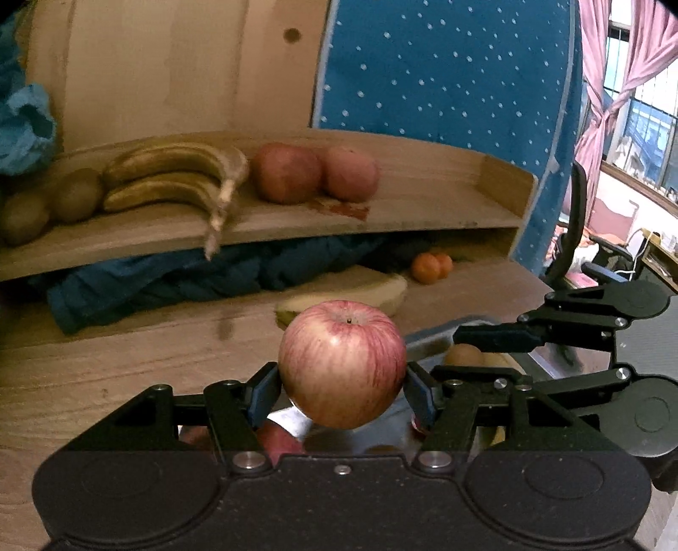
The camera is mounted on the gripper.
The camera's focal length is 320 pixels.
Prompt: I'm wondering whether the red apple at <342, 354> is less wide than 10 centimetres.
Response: yes

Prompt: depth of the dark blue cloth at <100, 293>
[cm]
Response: That's 20.3 centimetres.

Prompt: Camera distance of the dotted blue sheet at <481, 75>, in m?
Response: I'd say 0.350 metres.

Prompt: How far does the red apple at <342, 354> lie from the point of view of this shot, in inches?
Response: Estimated at 4.8 inches.

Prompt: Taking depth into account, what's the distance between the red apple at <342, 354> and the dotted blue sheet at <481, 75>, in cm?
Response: Best guess: 45.7 centimetres.

